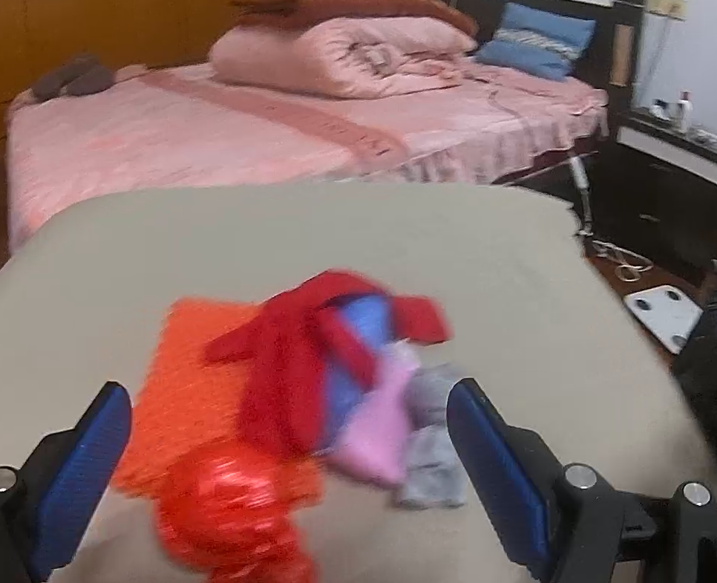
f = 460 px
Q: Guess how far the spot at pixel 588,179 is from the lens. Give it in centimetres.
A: 150.9
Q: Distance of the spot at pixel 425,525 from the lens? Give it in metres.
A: 0.194
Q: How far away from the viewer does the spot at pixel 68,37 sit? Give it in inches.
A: 86.1
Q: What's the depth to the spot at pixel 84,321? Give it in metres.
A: 0.287
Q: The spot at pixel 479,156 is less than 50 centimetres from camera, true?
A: nope
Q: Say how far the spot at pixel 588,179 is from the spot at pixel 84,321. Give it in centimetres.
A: 167.9
